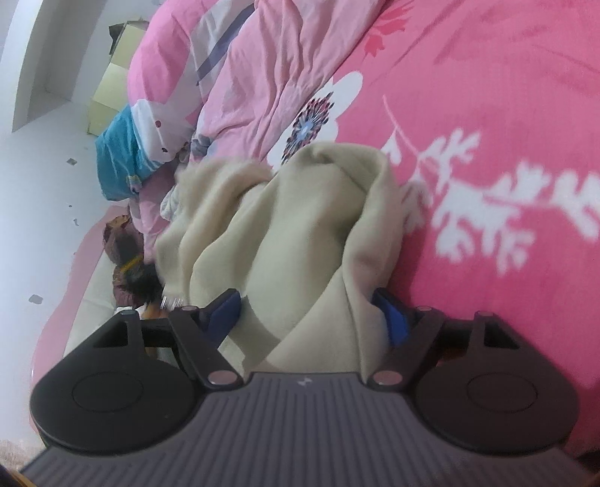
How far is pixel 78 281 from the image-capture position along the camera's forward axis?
118.1 centimetres

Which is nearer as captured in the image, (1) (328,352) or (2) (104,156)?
(1) (328,352)

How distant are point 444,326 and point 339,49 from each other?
0.421m

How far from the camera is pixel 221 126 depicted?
58.1cm

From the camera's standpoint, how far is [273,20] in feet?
1.297

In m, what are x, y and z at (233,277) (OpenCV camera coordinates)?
(-0.040, 0.024, 0.149)

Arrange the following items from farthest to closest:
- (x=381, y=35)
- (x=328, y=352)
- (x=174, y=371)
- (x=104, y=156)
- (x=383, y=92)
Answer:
(x=104, y=156) → (x=381, y=35) → (x=383, y=92) → (x=328, y=352) → (x=174, y=371)

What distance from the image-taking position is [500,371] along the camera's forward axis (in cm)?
5.2

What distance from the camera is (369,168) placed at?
5.73 inches

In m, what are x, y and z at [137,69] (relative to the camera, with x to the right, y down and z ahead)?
(-0.483, -0.473, 0.595)

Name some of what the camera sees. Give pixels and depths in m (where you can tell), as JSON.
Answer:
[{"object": "bright pink floral sheet", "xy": [488, 112], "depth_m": 0.124}, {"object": "rumpled cream garment", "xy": [285, 225]}]

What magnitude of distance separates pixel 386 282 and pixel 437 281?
0.086ft

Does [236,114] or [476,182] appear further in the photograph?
[236,114]

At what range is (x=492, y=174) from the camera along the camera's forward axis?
11.3 centimetres

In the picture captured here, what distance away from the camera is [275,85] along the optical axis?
455 millimetres

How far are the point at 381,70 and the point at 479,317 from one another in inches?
10.35

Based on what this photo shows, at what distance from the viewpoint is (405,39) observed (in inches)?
9.05

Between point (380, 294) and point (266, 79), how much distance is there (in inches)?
18.66
